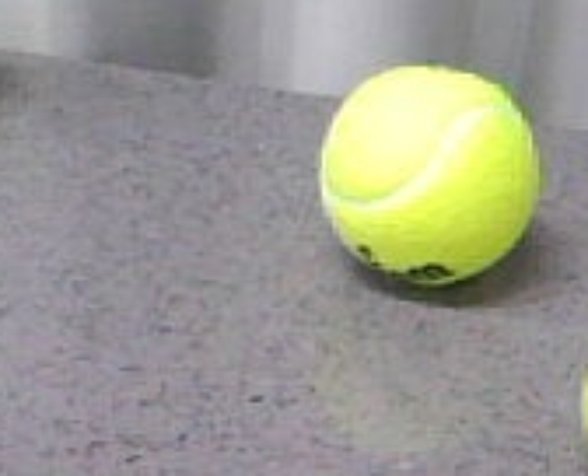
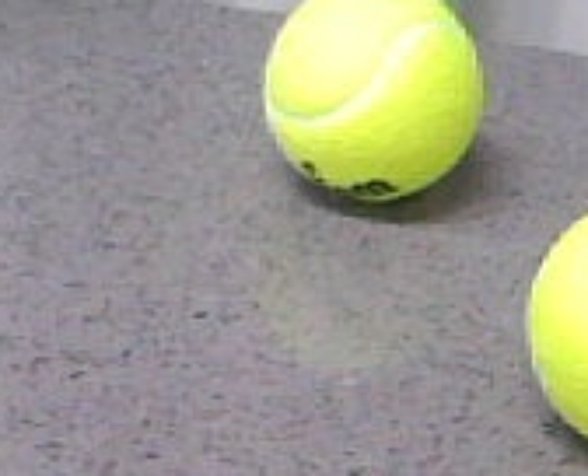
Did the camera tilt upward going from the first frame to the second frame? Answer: No.
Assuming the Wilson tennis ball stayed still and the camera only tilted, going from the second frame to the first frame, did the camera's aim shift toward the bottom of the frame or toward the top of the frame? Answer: Toward the top of the frame.
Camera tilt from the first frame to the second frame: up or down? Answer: Down.
